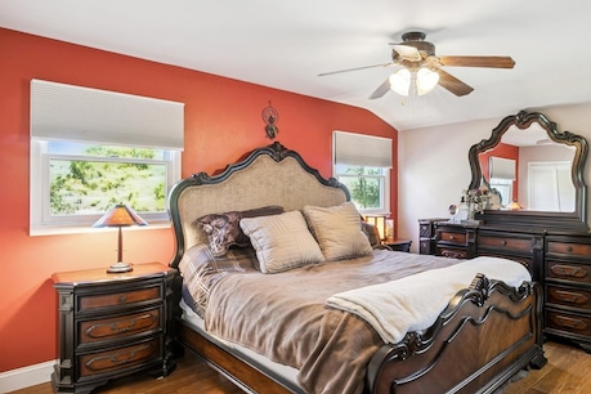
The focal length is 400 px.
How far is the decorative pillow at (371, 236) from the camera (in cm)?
405.9
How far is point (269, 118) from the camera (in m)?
4.01
